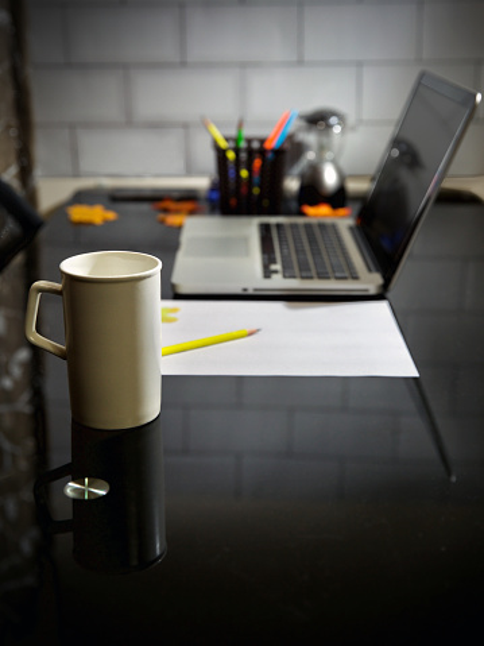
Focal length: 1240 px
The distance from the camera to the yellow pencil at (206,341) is 107 centimetres.
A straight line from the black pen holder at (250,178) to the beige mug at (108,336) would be 66 centimetres long.
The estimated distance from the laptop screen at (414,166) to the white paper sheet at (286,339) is 31 centimetres.
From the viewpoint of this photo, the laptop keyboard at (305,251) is 133 centimetres away.
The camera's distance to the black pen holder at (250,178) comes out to 153 centimetres.
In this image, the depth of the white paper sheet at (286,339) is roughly 109 centimetres.
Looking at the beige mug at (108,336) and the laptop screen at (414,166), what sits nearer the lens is the beige mug.
